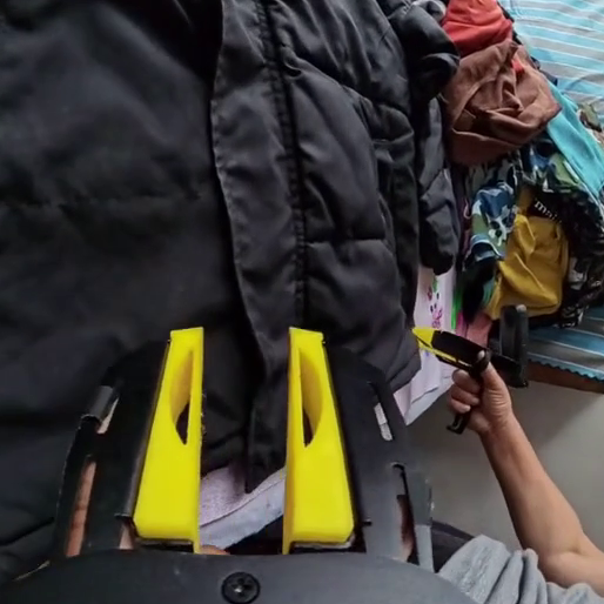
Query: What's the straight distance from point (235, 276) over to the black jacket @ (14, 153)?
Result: 11.9 cm or so.
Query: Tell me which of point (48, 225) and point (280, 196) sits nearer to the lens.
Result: Point (48, 225) is nearer the lens.
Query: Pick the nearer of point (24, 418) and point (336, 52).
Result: Point (24, 418), it seems.
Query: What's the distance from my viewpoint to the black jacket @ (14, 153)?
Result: Somewhere near 8.8 cm.
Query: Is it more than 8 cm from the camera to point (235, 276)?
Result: Yes
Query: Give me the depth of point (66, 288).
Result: 11.1 cm or so.
